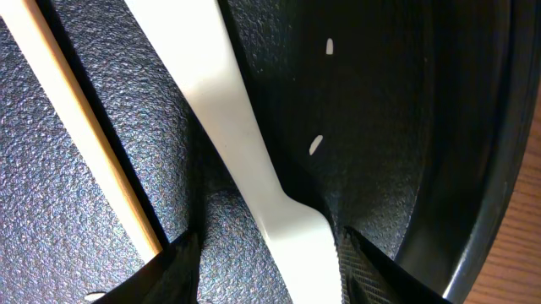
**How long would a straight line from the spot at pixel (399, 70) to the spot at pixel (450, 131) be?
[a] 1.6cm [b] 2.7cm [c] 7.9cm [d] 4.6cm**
b

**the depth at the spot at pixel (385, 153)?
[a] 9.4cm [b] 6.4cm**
a

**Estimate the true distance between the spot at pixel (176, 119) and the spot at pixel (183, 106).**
0.4cm

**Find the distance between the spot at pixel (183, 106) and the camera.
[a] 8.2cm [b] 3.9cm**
a

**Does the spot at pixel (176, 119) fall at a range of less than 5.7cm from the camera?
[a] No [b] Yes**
a

